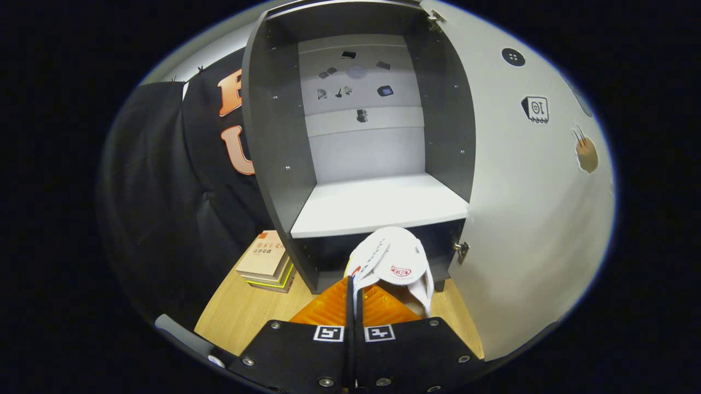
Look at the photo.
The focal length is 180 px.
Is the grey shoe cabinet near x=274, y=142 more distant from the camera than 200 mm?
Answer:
yes
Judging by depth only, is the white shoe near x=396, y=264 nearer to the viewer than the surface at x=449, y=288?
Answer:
yes
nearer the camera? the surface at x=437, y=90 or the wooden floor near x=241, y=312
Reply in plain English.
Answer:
Between the wooden floor near x=241, y=312 and the surface at x=437, y=90, the nearer to the camera turns out to be the surface at x=437, y=90.
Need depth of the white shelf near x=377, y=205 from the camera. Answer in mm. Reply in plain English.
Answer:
In camera coordinates, the white shelf near x=377, y=205 has a depth of 340 mm.
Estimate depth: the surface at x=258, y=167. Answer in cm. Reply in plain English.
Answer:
The surface at x=258, y=167 is at a depth of 22.0 cm.
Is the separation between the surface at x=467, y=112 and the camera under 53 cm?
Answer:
yes
